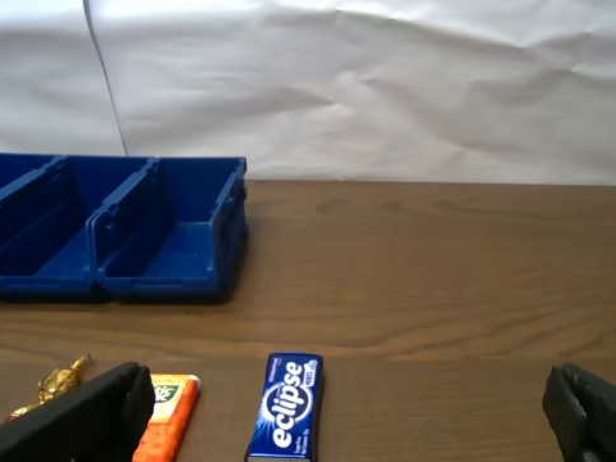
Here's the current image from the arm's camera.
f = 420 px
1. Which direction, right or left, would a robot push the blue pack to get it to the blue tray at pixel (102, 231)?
Left.
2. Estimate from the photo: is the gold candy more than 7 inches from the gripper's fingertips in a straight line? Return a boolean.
True
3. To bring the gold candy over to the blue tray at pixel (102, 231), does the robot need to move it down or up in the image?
Up.
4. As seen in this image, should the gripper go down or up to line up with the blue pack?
Down.
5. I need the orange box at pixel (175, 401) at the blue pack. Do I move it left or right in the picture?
Right.
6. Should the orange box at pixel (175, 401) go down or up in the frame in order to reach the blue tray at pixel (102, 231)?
Up.
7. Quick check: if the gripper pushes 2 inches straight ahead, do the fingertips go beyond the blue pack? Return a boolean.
False
